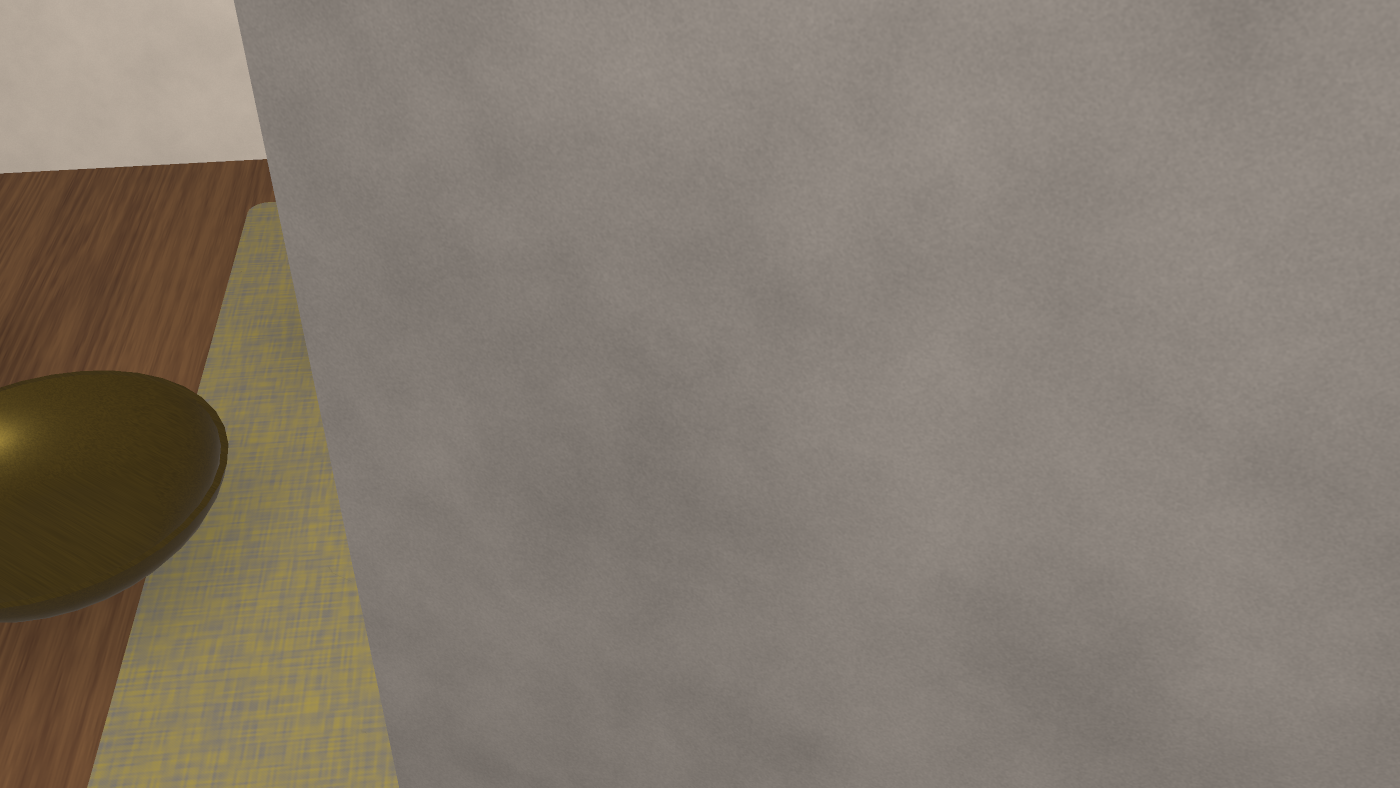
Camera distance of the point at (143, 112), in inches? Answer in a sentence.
I'd say 37.3 inches.
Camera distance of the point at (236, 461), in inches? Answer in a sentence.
I'd say 24.1 inches.
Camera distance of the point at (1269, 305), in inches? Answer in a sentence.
I'd say 8.4 inches.
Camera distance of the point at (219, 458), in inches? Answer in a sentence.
I'd say 22.1 inches.
